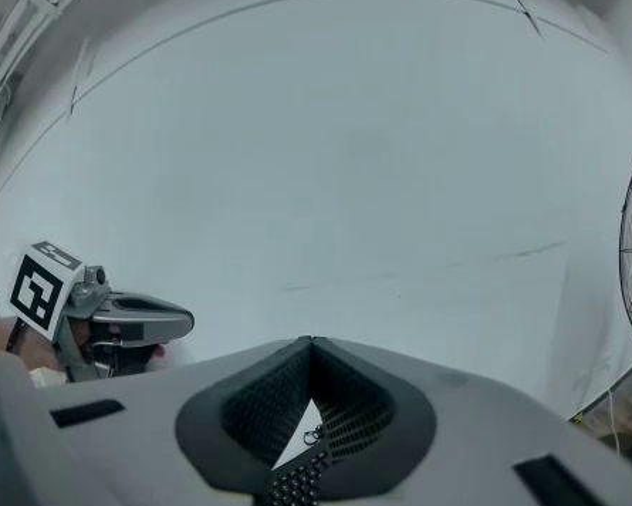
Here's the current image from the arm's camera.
Q1. Estimate depth: point (419, 145).
A1. about 53.0 centimeters

Q2. Work out how much farther point (155, 266) lies from the camera than point (438, 239) does.
A2. about 8.9 centimeters

Q3. How far from point (156, 84) is point (155, 266)?
A3. about 71.0 centimeters

Q4. what depth is point (158, 267) at
A4. about 64.0 centimeters

Q5. Can you tell how far point (156, 84) is from the camera?
A5. about 57.3 centimeters

